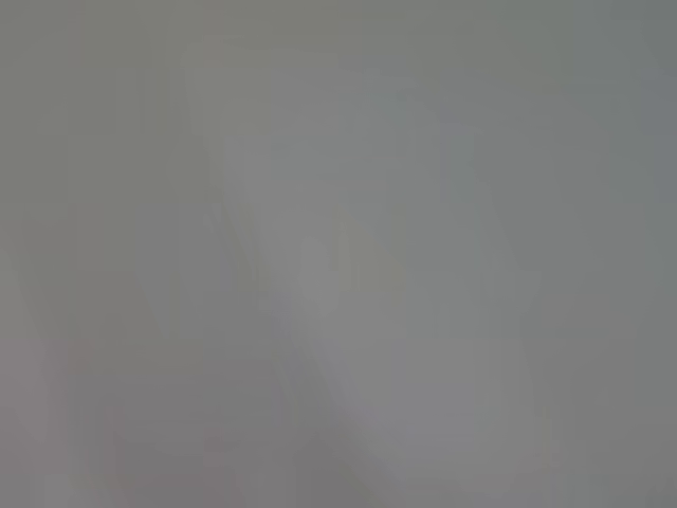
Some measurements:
what's the real distance point (259, 28) to point (151, 91)
(in cm) Digits only. Answer: 6.9
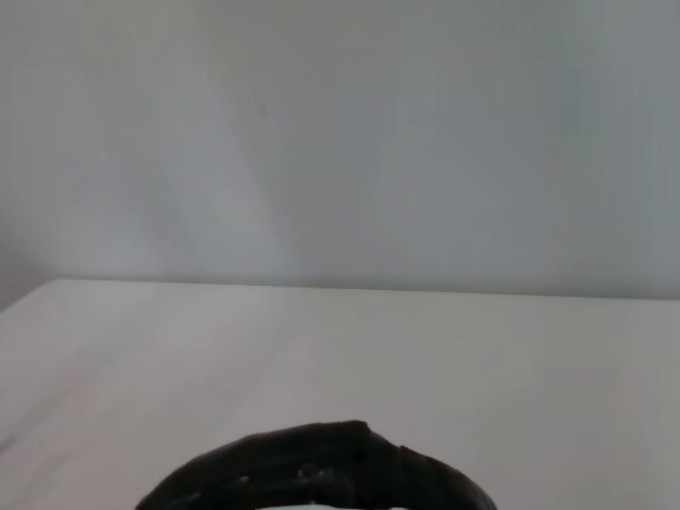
what's the real distance point (658, 72) to point (329, 310)
(in cm) Digits only. Answer: 29.5
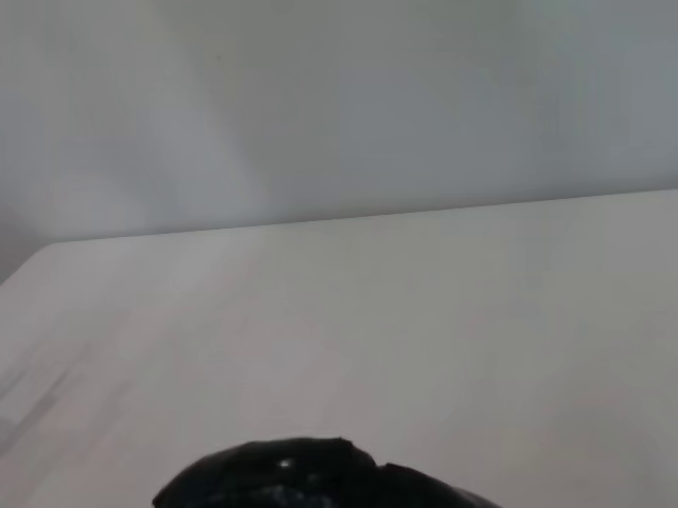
what's the real distance point (622, 429) to point (345, 161)
(in cm) Digits only. Answer: 30.4
